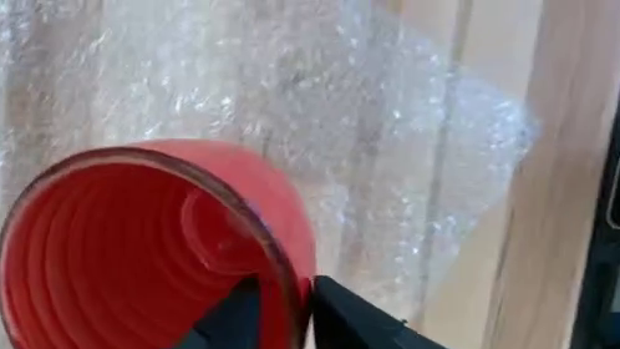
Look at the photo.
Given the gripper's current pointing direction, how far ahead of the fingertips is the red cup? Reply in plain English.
It's 2.0 cm.
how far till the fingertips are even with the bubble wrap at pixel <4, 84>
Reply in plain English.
Approx. 11.2 cm.
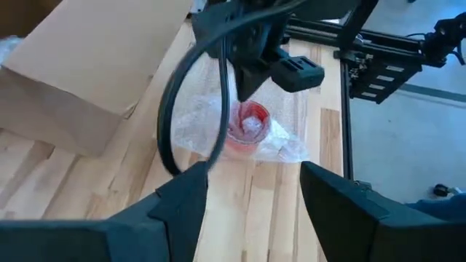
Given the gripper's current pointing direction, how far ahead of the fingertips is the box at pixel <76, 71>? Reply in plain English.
It's 15.5 cm.
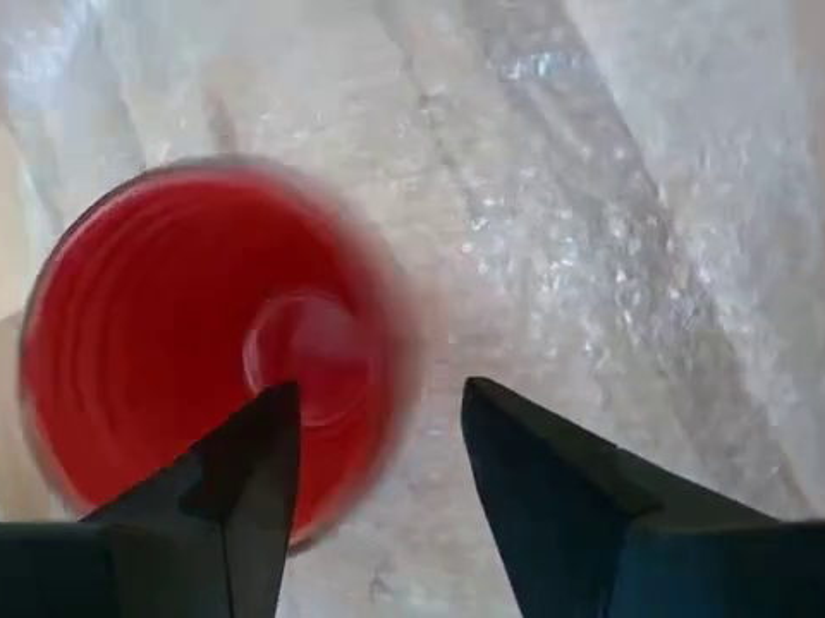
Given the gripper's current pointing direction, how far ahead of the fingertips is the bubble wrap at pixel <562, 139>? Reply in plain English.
It's 10.9 cm.
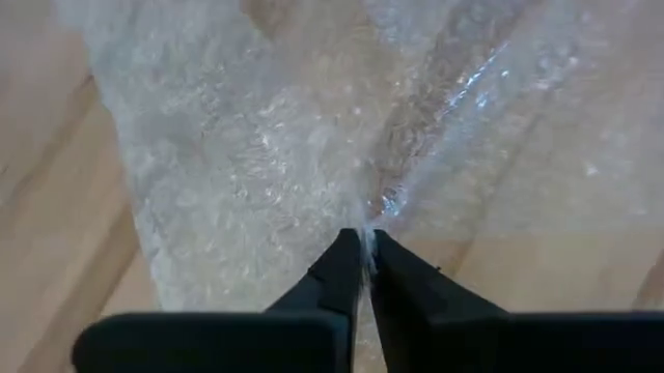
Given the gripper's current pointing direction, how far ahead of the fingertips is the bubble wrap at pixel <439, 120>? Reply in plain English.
It's 6.1 cm.
